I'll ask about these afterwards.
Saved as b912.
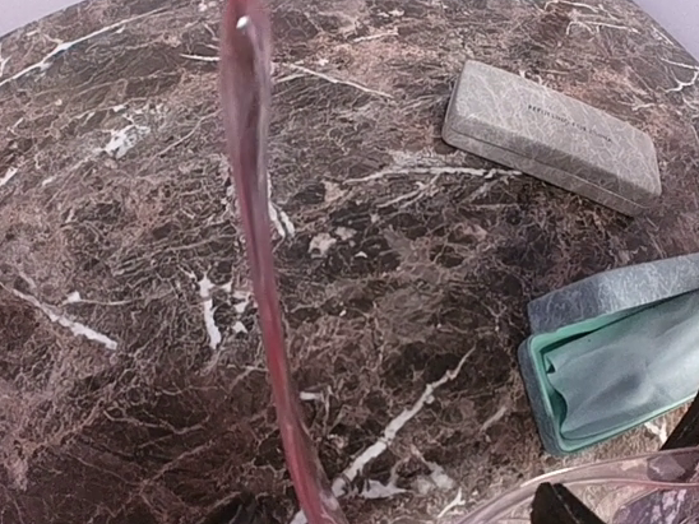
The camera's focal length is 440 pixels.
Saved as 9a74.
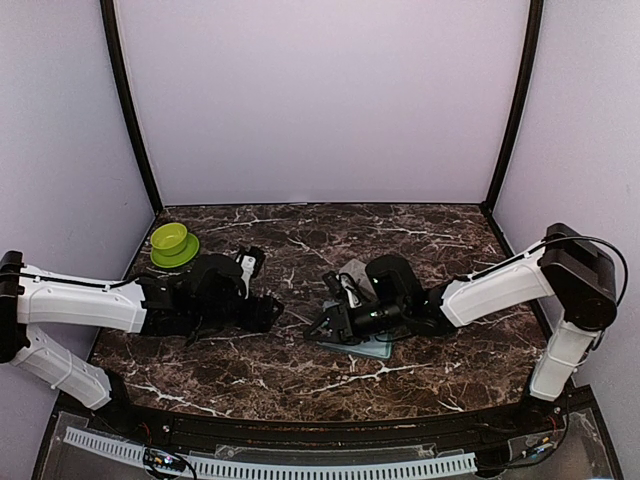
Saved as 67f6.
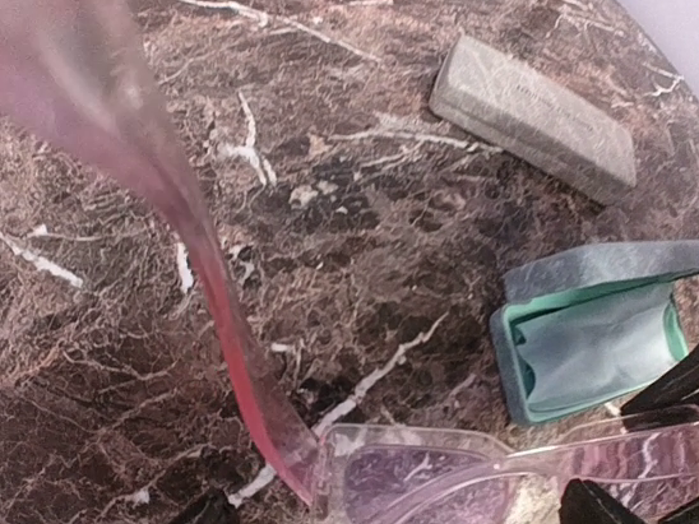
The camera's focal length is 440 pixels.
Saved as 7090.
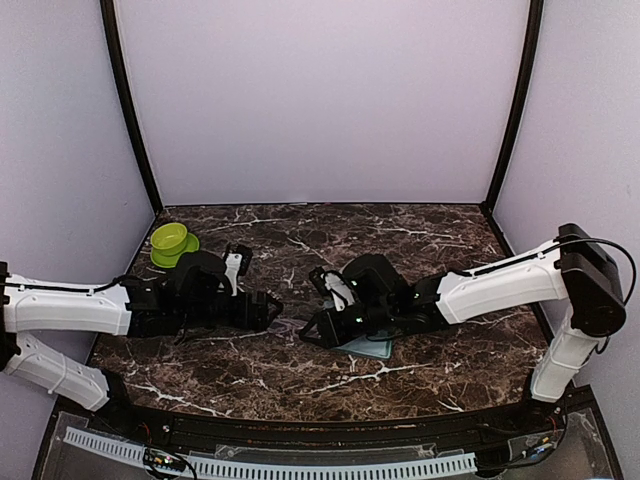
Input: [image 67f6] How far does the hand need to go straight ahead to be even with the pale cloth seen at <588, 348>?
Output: ~5.6 inches.
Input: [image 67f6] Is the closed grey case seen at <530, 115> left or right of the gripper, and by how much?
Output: Right 3.4 inches.
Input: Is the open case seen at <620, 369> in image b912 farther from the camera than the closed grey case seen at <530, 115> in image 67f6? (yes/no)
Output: No.
